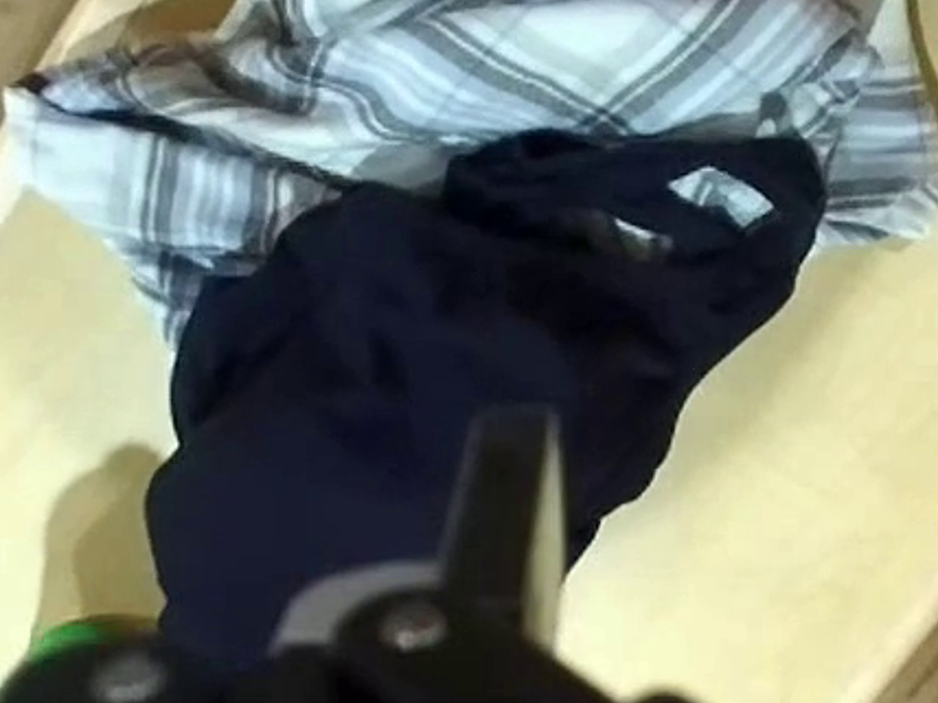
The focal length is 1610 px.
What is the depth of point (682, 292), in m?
0.661
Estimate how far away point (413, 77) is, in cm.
60.4
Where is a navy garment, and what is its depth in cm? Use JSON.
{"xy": [454, 303], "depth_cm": 59.6}
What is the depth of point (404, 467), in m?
0.607
